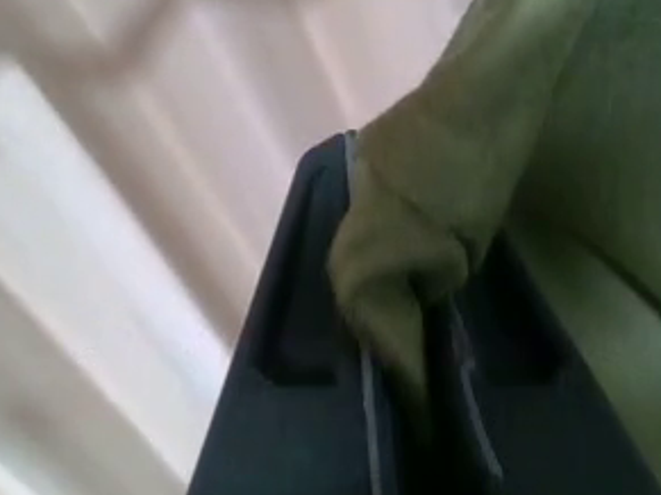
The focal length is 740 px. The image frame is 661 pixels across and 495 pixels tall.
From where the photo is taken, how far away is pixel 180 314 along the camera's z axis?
680 mm

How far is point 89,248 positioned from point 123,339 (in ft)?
0.681

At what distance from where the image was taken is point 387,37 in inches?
26.07

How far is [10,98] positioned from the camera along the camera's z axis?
52.1cm

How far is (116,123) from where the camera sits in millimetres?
645

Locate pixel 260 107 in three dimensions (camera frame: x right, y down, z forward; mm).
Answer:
(-62, -123, 639)

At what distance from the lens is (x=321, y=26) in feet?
2.131

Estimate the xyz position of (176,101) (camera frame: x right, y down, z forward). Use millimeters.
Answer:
(-136, -129, 641)

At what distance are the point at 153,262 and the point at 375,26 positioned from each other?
28.6cm

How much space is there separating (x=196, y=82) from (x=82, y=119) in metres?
0.098

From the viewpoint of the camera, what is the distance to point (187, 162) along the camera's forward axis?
0.696 meters

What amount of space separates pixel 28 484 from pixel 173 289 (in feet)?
1.046

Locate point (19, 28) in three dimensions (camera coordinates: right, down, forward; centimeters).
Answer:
(-23.4, -16.5, 54.2)

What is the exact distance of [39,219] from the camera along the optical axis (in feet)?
2.257

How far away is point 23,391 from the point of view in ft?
2.569

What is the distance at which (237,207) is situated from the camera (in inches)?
28.76
